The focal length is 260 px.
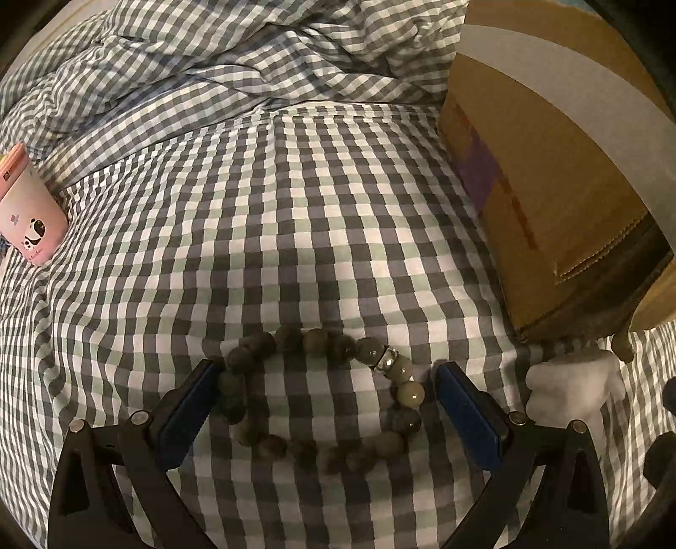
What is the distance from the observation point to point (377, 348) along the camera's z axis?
107 millimetres

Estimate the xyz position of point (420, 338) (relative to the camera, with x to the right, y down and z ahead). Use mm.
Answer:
(41, 22, 110)

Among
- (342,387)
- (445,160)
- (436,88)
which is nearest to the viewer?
(342,387)

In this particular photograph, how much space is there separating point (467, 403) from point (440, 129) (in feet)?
0.751

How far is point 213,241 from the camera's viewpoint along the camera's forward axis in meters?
0.142

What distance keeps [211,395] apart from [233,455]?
0.029 meters

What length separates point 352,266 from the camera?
0.433 feet

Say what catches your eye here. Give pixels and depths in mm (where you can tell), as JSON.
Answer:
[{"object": "rumpled checked duvet", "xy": [190, 63]}, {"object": "checked bedsheet", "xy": [296, 211], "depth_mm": 150}, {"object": "pink panda-print box", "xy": [30, 211]}, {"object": "cardboard box", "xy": [549, 190]}]

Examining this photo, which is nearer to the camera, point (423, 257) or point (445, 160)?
point (423, 257)

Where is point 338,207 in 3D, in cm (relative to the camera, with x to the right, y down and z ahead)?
(0.6, -4.9, 15.1)

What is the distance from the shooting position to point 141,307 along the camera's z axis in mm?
121

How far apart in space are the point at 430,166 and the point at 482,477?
0.665ft

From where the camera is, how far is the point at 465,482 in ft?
0.261

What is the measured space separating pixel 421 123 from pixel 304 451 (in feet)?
0.904

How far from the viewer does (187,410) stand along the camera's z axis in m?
0.074

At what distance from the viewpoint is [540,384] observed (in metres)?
0.082

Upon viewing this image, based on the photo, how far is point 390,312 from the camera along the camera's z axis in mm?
120

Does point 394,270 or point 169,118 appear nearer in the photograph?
point 394,270
